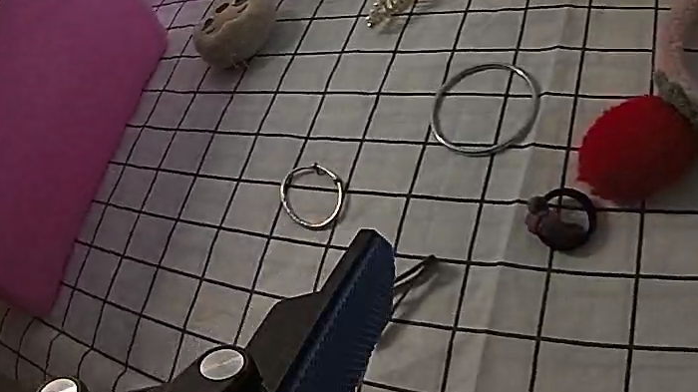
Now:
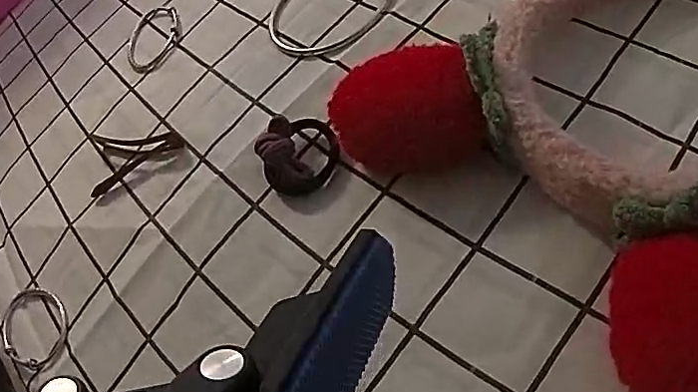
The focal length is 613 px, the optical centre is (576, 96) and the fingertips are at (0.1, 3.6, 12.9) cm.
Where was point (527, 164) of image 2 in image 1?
out of view
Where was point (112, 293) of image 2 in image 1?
out of view
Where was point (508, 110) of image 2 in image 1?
out of view
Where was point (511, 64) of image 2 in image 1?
[693, 91]
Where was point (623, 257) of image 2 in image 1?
out of view
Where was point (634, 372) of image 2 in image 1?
out of view
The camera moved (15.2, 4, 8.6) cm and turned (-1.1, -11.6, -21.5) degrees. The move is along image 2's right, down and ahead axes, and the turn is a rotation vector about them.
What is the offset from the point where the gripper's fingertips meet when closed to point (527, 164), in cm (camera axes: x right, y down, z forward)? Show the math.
In image 1: out of view, so can't triangulate
Estimated depth ≈ 21.3 cm
Right of the camera = (x − centre x) × depth ÷ focal length = (527 − 576) × 21.3 ÷ 613 = -1.7 cm
Down from the camera = (y − centre y) × depth ÷ focal length = (164 − 96) × 21.3 ÷ 613 = 2.4 cm
Offset = (right, down, depth) − fingertips = (-1.7, 2.4, 21.3) − (0.1, 3.6, 12.9) = (-1.8, -1.2, 8.4) cm
Between the fingers? no
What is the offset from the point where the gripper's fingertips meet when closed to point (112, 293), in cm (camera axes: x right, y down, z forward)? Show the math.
In image 1: out of view, so can't triangulate
Estimated depth ≈ 20.2 cm
Right of the camera ≈ -20.5 cm
Down from the camera ≈ 8.7 cm
Offset = (right, down, depth) − fingertips = (-20.5, 8.7, 20.2) − (0.1, 3.6, 12.9) = (-20.6, 5.1, 7.3) cm
Between the fingers? no
